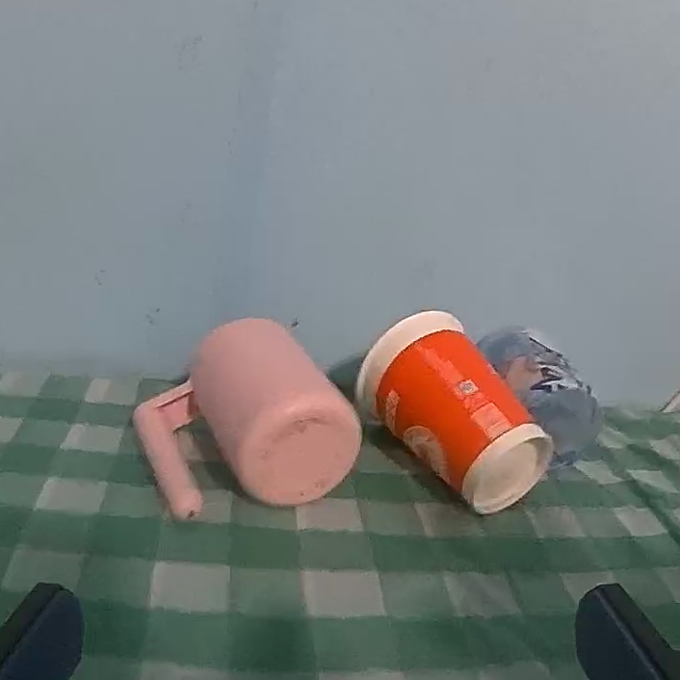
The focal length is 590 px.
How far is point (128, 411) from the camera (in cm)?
38.6
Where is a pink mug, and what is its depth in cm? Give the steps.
Location: (289, 436)
Opposite edges: (165, 501), (319, 369)
Size in pixels = √((319 - 165)² + (501 - 369)²) = 203 px
True size ≈ 10.8 cm
Depth = focal length · true size / size in pixels = 590 · 10.8 / 203 = 31.4 cm
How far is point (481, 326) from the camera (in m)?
0.457
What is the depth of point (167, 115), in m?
0.345
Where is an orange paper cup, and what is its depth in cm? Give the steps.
Location: (428, 384)
Opposite edges: (380, 337), (531, 488)
Size in pixels = √((531 - 380)² + (488 - 337)²) = 214 px
True size ≈ 13.2 cm
Depth = focal length · true size / size in pixels = 590 · 13.2 / 214 = 36.4 cm
